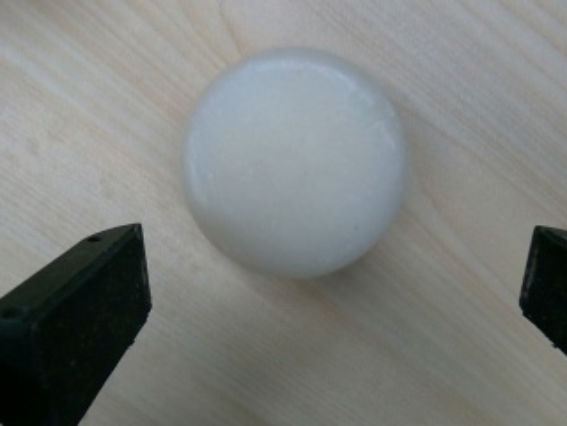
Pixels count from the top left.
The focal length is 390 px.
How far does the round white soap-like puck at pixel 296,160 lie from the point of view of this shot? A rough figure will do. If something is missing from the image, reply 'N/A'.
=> 11 centimetres
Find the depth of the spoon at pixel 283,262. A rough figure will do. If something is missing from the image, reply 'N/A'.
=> N/A
